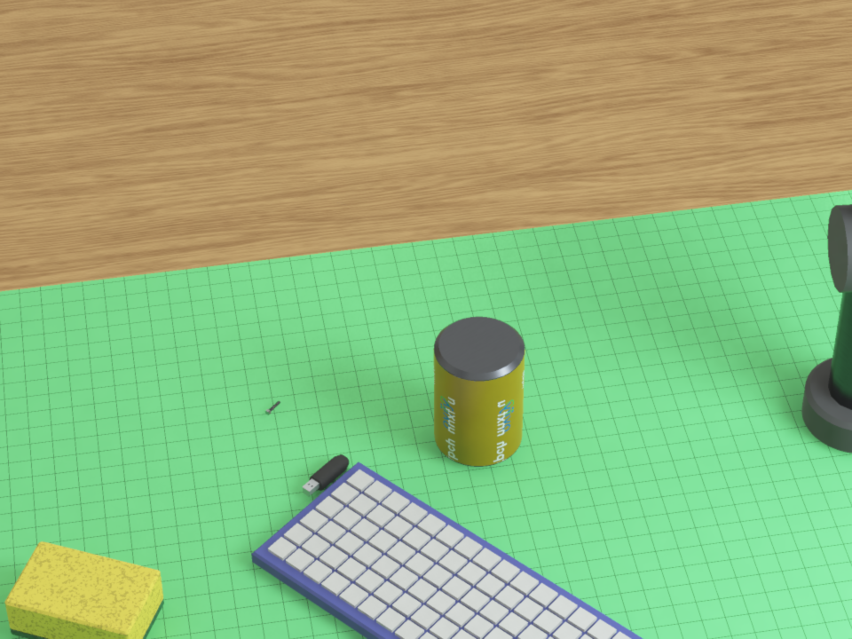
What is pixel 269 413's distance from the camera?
203.0 centimetres

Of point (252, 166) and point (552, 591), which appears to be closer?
point (552, 591)

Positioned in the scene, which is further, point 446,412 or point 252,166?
point 252,166

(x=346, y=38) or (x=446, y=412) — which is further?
(x=346, y=38)

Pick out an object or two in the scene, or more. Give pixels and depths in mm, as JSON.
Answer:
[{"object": "sponge", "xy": [82, 596], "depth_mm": 1839}, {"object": "can", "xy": [478, 390], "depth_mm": 1920}]

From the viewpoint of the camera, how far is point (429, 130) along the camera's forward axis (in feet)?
12.448

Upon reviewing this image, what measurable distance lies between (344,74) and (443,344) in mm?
2014

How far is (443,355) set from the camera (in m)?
1.927

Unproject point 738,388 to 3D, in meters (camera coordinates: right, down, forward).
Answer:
(0.269, 0.059, 2.052)

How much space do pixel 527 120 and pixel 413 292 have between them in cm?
170.3

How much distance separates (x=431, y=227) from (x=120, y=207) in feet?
1.577

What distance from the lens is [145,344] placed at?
2096mm

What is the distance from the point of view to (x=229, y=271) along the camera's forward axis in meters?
2.164

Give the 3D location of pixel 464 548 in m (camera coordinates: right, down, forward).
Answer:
(0.031, 0.182, 1.902)

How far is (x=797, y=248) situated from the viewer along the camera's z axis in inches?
85.88

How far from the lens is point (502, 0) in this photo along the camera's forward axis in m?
4.043

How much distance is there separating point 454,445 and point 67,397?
343 millimetres

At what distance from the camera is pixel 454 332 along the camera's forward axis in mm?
1946
